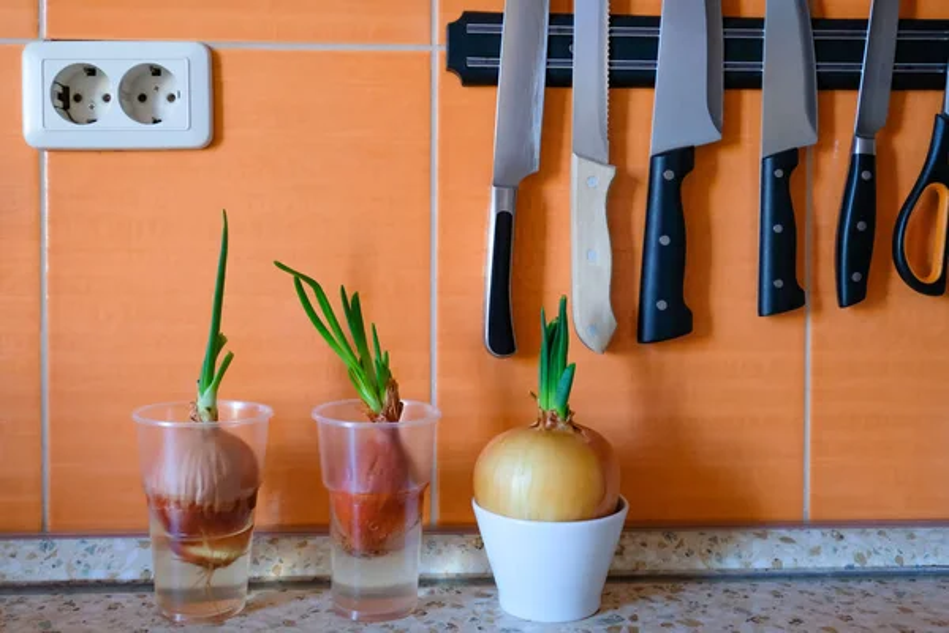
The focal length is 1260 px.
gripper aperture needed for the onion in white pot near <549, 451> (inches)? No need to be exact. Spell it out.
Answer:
Three inches.
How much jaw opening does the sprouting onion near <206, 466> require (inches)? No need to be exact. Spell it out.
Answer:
Two inches.
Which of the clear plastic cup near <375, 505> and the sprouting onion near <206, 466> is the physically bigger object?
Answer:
The sprouting onion.
